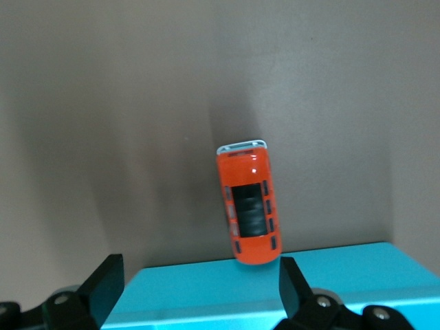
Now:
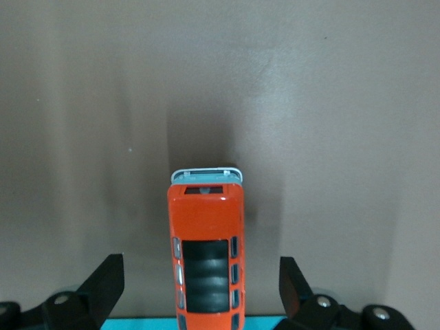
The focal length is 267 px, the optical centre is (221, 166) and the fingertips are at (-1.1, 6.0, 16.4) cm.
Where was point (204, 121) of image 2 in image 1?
[234, 110]
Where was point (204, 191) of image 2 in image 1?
[240, 154]
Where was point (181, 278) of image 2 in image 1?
[233, 213]
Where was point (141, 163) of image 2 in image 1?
[194, 146]
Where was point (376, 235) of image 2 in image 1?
[376, 178]
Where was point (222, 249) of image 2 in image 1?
[257, 189]
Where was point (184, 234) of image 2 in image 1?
[231, 182]
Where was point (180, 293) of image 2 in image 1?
[234, 225]
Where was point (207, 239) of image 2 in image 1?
[246, 184]
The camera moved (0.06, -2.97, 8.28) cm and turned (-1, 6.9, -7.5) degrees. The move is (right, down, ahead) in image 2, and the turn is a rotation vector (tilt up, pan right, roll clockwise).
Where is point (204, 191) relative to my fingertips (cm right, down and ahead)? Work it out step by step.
In image 1: (240, 154)
Lens distortion: small
Corrected for the turn = (240, 154) rotated by (1, -6.9, 7.5) degrees = (210, 150)
Shift in y = 150 - 191 = -41 px
Pixels from centre = 150 - 166 = -16 px
Depth = (focal length * move down - pixels from centre * move ahead) / shift = (267 * (-2.97) - (-16) * 8.28) / (-41) = (-792.99 - (-132.48)) / (-41) = -660.51 / (-41) = 16.1 cm
Right of the camera = (x - centre x) * depth / focal length = (204 - 221) * 16.1 / 267 = -1.0 cm
Down from the camera = (y - centre y) * depth / focal length = (191 - 166) * 16.1 / 267 = 1.5 cm
Offset = (right, down, depth) - fingertips = (-1.0, 1.5, 16.1) - (-1.1, 6.0, 16.4) = (0.1, -4.5, -0.3) cm
Would the fingertips close on that exact spot? no
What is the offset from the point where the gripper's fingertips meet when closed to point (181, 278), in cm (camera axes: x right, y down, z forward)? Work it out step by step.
In image 1: (233, 213)
Lens distortion: small
Corrected for the turn = (233, 213) rotated by (1, -6.9, 7.5) degrees = (195, 207)
Shift in y = 207 - 278 = -71 px
Pixels from centre = 207 - 166 = 41 px
Depth = (focal length * move down - pixels from centre * move ahead) / shift = (267 * (-2.97) - 41 * 8.28) / (-71) = (-792.99 - 339.48) / (-71) = -1132.47 / (-71) = 16.0 cm
Right of the camera = (x - centre x) * depth / focal length = (181 - 221) * 16.0 / 267 = -2.4 cm
Down from the camera = (y - centre y) * depth / focal length = (278 - 166) * 16.0 / 267 = 6.7 cm
Offset = (right, down, depth) - fingertips = (-2.4, 6.7, 16.0) - (-1.1, 6.0, 16.4) = (-1.3, 0.7, -0.4) cm
Would the fingertips close on that exact spot? yes
